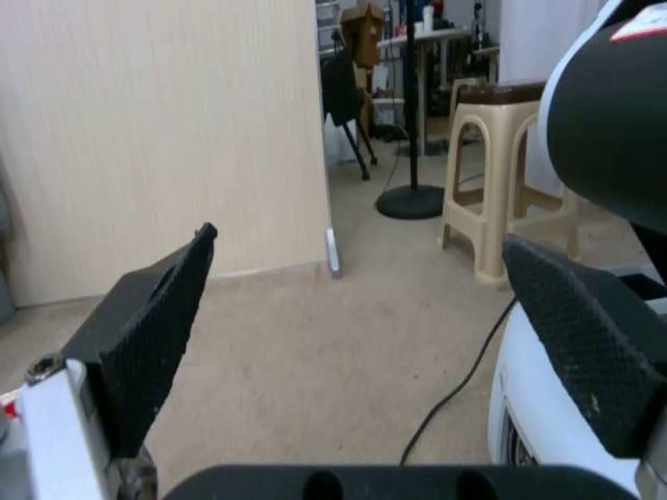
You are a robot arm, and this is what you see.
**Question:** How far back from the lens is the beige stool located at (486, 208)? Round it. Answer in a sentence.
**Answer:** Relative to the camera, the beige stool located at (486, 208) sits at a depth of 111 cm.

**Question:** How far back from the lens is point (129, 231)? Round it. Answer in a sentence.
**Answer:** Relative to the camera, point (129, 231) sits at a depth of 127 cm.

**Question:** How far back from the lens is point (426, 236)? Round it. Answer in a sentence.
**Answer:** Relative to the camera, point (426, 236) sits at a depth of 150 cm.

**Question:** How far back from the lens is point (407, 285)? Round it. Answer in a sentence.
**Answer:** Relative to the camera, point (407, 285) sits at a depth of 118 cm.

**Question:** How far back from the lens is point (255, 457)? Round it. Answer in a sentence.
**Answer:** Relative to the camera, point (255, 457) sits at a depth of 68 cm.

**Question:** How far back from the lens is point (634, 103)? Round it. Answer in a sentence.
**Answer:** Relative to the camera, point (634, 103) sits at a depth of 28 cm.

